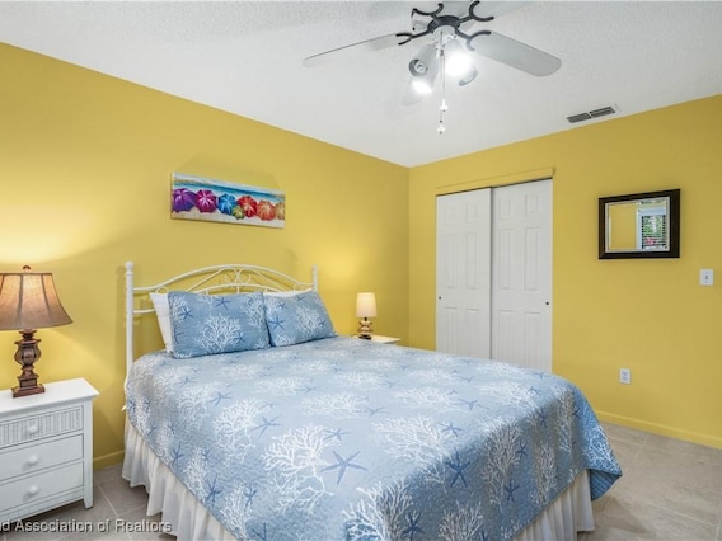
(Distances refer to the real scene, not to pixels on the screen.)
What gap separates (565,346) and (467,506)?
8.95ft

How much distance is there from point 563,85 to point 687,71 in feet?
2.23

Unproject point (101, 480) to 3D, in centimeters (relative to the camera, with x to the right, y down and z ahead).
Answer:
(-151, 122, 223)

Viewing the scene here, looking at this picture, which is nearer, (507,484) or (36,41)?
(507,484)

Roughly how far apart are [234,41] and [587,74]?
2120mm

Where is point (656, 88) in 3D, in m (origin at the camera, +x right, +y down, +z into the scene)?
(1.97, -1.22, 2.71)

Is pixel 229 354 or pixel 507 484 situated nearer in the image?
pixel 507 484

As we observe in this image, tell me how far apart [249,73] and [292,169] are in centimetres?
108

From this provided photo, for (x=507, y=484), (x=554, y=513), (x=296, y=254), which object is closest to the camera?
(x=507, y=484)

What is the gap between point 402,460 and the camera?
1117mm

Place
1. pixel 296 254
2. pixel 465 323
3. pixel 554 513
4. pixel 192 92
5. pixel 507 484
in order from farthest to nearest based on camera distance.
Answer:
pixel 465 323 > pixel 296 254 > pixel 192 92 > pixel 554 513 > pixel 507 484

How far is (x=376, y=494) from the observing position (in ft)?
3.28

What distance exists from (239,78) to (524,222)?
2.77 m

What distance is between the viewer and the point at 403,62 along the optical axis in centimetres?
232

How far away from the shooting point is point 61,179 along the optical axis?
225 centimetres

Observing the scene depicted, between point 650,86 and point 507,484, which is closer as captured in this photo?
point 507,484

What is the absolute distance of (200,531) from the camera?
57.1 inches

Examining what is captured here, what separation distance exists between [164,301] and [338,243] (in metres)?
1.80

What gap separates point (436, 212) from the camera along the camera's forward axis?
4436 mm

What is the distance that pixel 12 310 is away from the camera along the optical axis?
5.96 feet

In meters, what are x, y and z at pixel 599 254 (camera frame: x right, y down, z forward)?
(1.95, -0.13, 3.31)

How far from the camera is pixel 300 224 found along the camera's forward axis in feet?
11.5

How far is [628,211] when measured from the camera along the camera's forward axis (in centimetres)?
317
